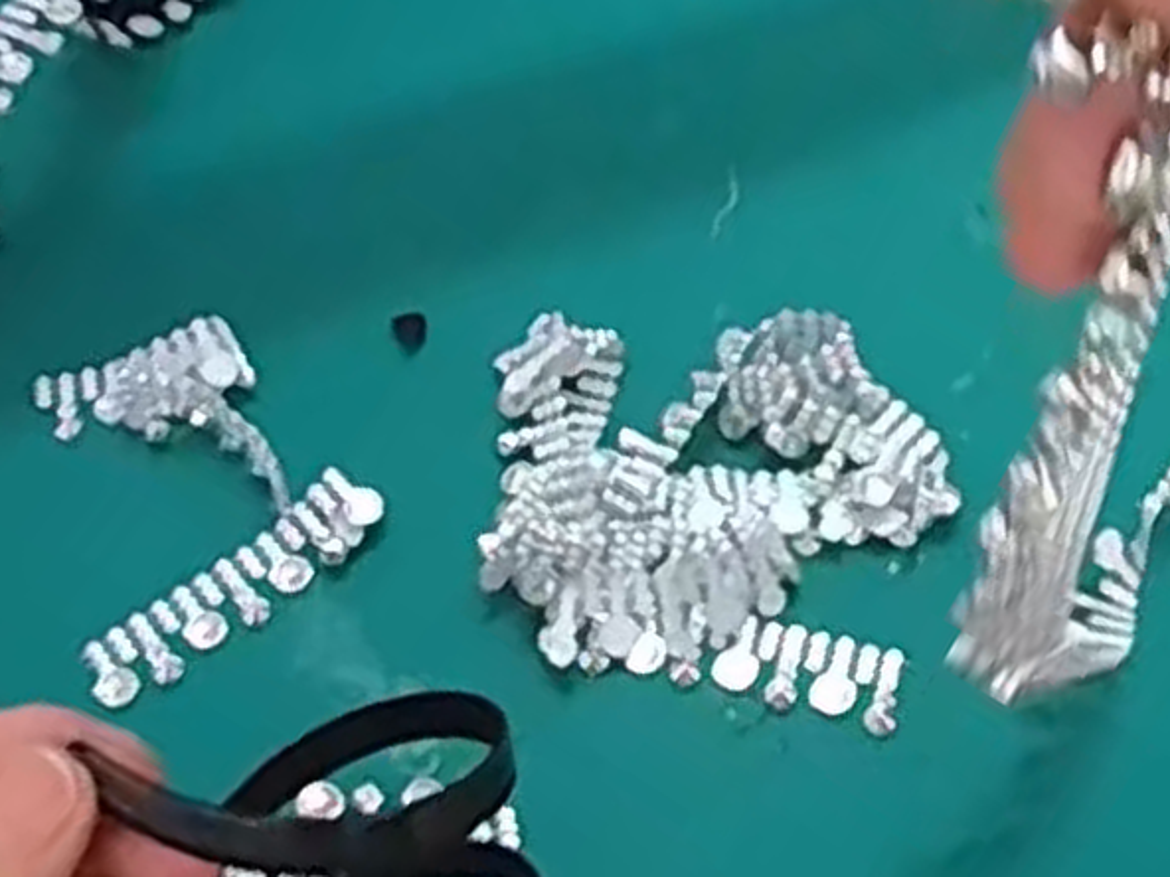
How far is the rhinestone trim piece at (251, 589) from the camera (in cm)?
38.1
